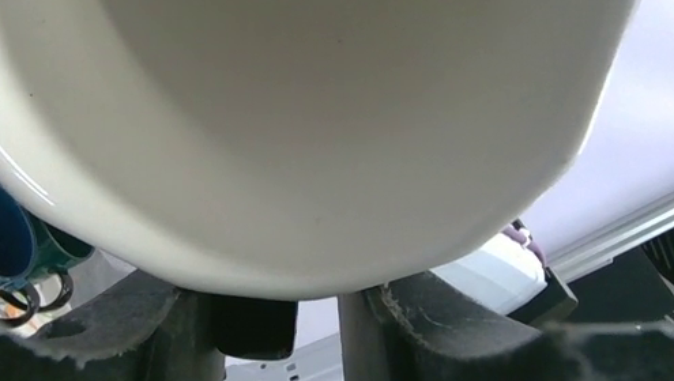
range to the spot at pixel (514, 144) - 8.5 cm
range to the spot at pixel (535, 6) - 8.3 cm
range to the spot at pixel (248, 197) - 9.0 cm
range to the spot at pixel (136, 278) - 9.7 cm
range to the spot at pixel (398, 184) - 8.9 cm
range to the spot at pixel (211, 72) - 9.8 cm
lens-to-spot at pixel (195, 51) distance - 9.8 cm
